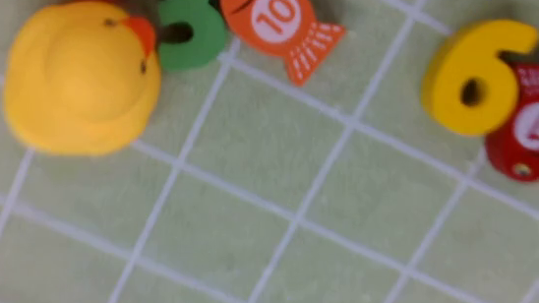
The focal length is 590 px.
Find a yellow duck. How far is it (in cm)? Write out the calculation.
Pixel: (83, 86)
Edges: (5, 78), (160, 78)
Span in pixels = 160 - 5 = 155 px
True span ≈ 5.0 cm
Distance from the camera = focal length · true span / span in pixels = 590 · 5.0 / 155 = 19.0 cm
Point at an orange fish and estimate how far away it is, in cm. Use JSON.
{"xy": [267, 8], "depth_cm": 19.5}
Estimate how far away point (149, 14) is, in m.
0.203
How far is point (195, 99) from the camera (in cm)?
21.6
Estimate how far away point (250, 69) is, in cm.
21.5
